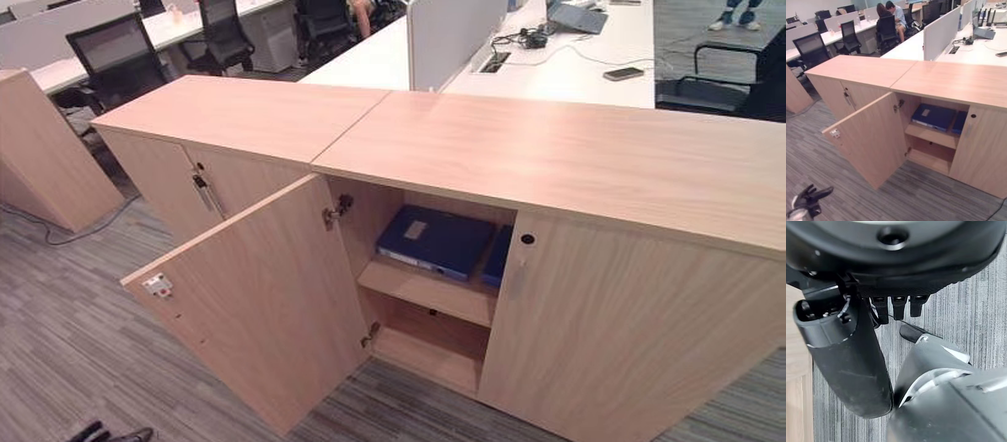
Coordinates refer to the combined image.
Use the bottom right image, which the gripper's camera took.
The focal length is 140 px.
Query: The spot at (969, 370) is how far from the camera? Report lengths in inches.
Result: 4.6 inches
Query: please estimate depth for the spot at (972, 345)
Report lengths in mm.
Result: 535 millimeters
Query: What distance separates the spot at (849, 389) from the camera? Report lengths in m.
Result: 0.080 meters
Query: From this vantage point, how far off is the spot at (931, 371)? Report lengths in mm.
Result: 121 millimeters
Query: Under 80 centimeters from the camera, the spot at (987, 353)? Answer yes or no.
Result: Yes
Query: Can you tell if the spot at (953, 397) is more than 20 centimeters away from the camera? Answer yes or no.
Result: No
